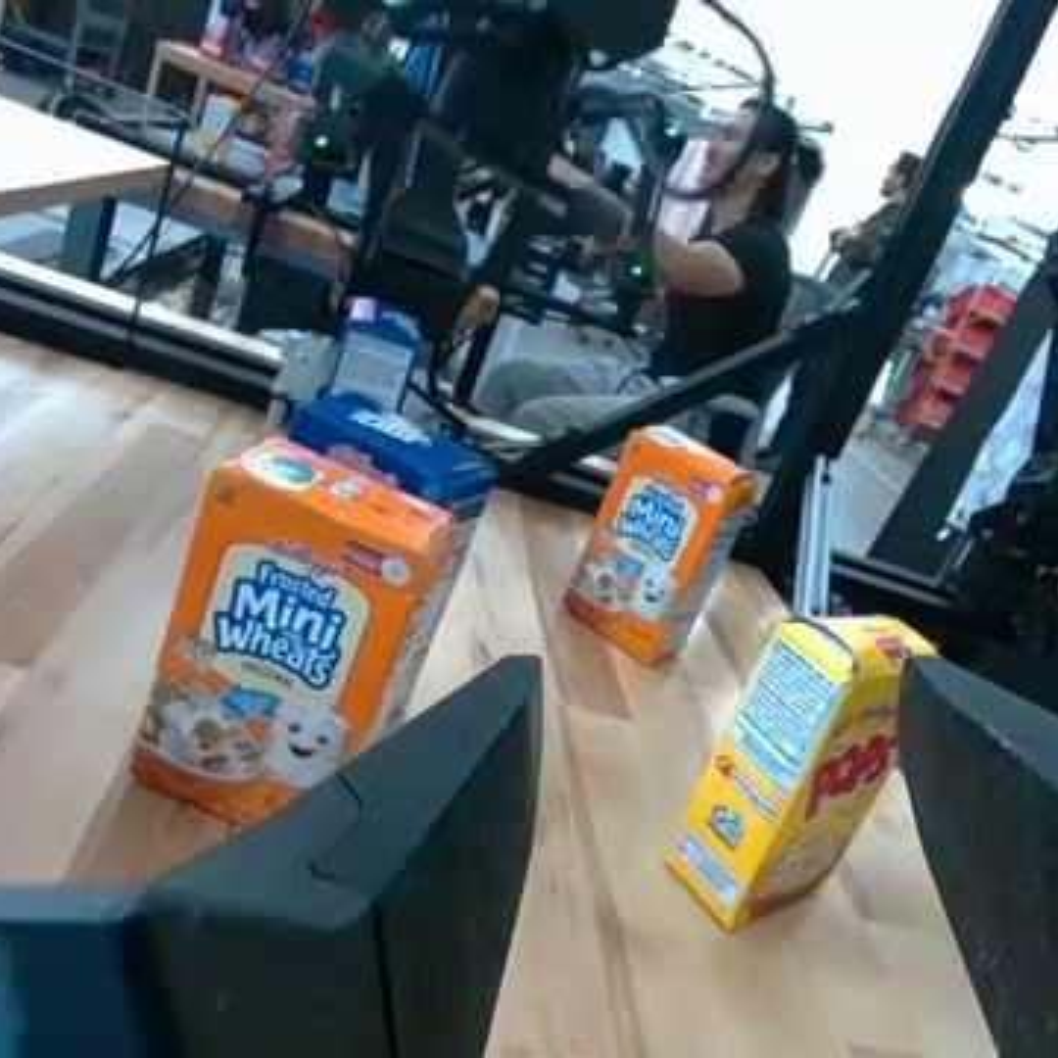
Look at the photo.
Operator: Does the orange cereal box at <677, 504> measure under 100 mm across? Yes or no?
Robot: yes
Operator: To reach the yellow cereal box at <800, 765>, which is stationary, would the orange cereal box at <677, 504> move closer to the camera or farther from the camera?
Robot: closer
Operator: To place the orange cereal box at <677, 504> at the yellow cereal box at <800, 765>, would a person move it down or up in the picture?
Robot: down
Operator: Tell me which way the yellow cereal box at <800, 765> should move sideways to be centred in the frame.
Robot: left
